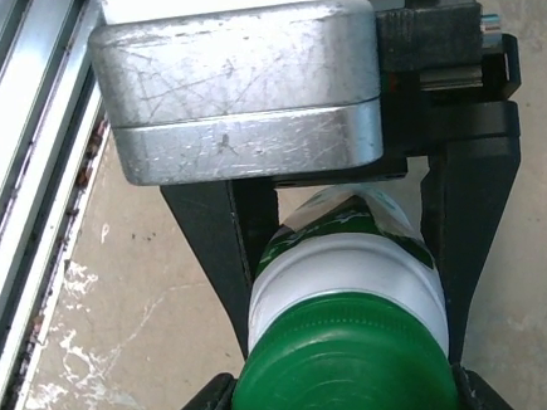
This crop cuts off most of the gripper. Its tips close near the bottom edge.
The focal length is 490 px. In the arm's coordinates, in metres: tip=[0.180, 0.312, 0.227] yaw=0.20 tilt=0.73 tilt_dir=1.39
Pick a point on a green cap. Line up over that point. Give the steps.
Green cap: at (345, 401)
Where the gripper would land: (346, 397)
Offset right in the image ~ -0.005 m
Offset up in the image ~ 0.002 m
Image right, in the arm's axes = (cos(yaw), sin(yaw)) = (cos(0.20), sin(0.20)) = (0.980, 0.199)
Image up, in the arm's axes = (-sin(yaw), cos(yaw)) = (-0.199, 0.980)
Move = offset right * image right + offset up * image up = -0.005 * (0.980, 0.199) + 0.002 * (-0.199, 0.980) = (-0.005, 0.001) m
Target = tip + move = (0.180, 0.312) + (-0.005, 0.001) = (0.175, 0.313) m
Length of the move = sqrt((-0.005)**2 + 0.001**2) = 0.005 m
Already lined up (within 0.02 m)? 0.005 < 0.02, so yes
